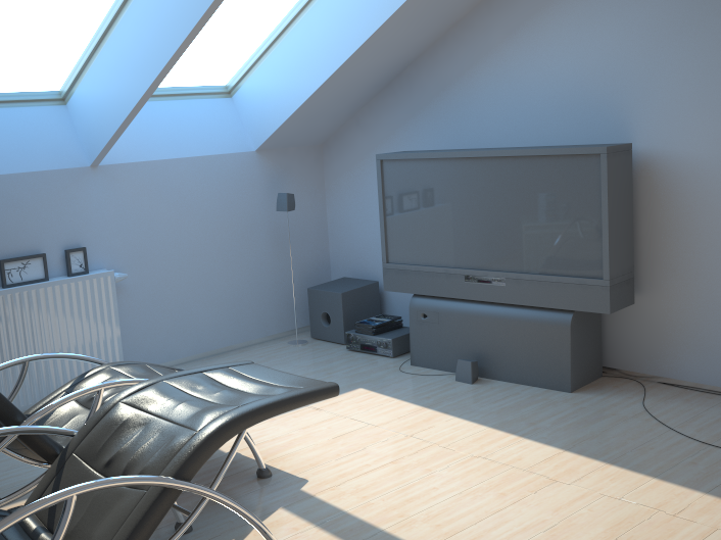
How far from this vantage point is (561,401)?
5287 mm

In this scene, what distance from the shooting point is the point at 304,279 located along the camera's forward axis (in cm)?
739

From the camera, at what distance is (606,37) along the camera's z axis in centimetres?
541

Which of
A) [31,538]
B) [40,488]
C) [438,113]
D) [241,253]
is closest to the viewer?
[31,538]

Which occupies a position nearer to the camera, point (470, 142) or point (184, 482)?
point (184, 482)

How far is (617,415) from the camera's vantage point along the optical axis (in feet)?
16.4

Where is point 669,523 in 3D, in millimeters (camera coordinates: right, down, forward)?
(1242, 1020, 3705)

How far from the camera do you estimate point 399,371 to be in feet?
20.0

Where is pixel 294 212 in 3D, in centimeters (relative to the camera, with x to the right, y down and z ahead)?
(-53, -46, 726)

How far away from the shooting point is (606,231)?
5.15 m

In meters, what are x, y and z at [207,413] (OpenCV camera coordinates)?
(-0.54, 0.51, 3.19)

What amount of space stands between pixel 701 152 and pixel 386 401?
2.29 meters

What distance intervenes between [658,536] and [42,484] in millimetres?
2376

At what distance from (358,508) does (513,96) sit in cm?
311

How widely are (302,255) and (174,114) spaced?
1.55 metres

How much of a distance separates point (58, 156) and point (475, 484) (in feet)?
11.5

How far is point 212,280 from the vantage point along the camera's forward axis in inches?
267

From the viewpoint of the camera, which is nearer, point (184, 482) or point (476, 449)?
point (184, 482)

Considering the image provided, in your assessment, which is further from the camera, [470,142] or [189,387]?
[470,142]

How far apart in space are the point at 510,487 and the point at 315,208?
375 centimetres

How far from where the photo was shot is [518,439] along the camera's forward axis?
4.73 metres

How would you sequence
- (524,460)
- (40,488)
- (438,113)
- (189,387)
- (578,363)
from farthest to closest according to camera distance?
(438,113) → (578,363) → (524,460) → (189,387) → (40,488)

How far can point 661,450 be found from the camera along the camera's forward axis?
4.47 metres
